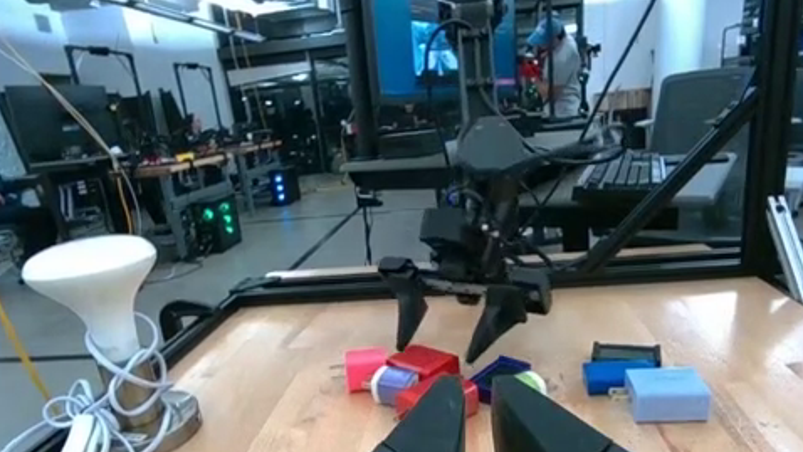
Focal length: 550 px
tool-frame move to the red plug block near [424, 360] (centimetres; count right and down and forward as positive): -1.0, 16.0, 33.7
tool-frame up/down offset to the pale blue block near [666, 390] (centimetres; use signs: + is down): 15.5
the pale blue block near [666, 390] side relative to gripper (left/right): right
